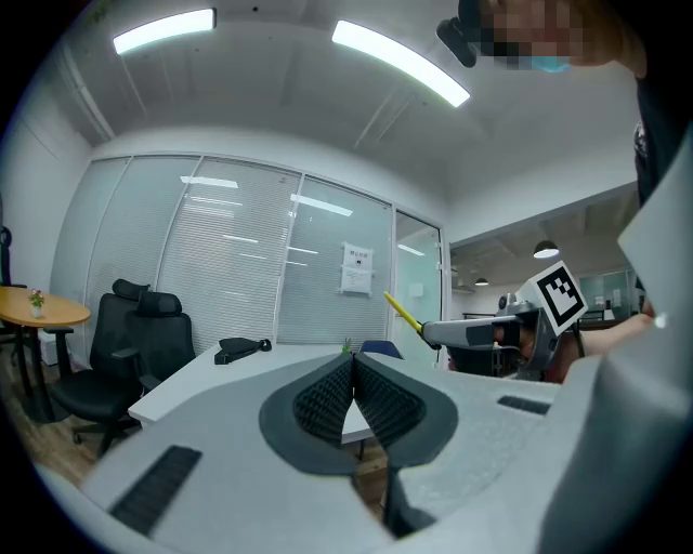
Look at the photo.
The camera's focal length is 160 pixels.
What depth does the camera see the spot at (238,231) at, in meters? Return JSON.
Answer:
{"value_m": 1.18}
Where along the depth axis is the spot at (439,184), counting from the camera, in meters? Return JSON.
Answer:
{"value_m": 2.32}
In this picture, how far from the camera is the spot at (285,329), in meters? Return JSON.
Answer:
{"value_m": 1.24}
Where along the depth axis is the spot at (440,155), counting from the camera, in meters? Return JSON.
Answer:
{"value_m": 2.16}
Give the depth of the spot at (272,255) relative to the camera. Answer in meters. Return JSON.
Answer:
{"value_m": 1.27}
Find the distance between the spot at (440,155) and the spot at (342,158). Answer in meters. Return JSON.
Answer:
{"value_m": 1.80}
Relative to the camera, is the spot at (461,236) farther off than the spot at (342,158)? Return JSON.
Answer:
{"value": true}
